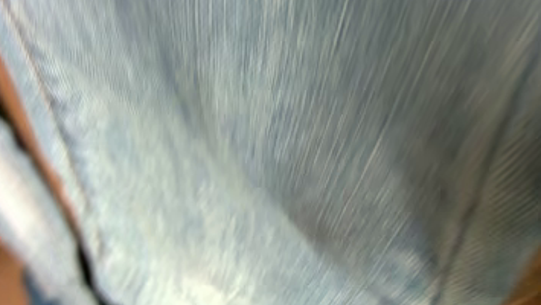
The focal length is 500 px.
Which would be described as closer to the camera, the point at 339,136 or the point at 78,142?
the point at 339,136

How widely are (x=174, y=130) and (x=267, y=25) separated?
0.060m

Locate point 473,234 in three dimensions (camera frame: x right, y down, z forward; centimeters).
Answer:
(3.6, 1.4, 8.3)

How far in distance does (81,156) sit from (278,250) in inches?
4.26

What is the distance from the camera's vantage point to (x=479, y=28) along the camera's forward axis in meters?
0.060

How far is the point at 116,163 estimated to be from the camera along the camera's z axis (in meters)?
0.190

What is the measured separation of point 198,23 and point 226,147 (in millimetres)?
34

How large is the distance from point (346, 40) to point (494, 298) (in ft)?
0.186

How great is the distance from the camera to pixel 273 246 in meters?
0.142

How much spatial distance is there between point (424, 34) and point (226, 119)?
2.36 inches

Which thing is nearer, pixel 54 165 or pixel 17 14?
pixel 17 14

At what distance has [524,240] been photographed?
0.075 m

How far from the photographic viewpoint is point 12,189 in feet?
1.260

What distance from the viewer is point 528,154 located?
6.5 centimetres

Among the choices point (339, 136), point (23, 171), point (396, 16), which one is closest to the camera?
point (396, 16)

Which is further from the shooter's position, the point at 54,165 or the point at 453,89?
the point at 54,165

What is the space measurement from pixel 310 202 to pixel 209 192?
1.74 inches

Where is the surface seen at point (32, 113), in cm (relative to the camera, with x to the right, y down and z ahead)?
(-9.8, -1.6, 22.2)

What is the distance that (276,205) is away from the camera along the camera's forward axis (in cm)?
12.6

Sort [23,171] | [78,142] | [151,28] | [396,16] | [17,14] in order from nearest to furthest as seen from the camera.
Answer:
[396,16], [151,28], [17,14], [78,142], [23,171]

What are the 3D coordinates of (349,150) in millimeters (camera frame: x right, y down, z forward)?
(15, 0, 92)

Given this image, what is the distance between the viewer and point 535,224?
0.072m

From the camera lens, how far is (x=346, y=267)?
0.121m
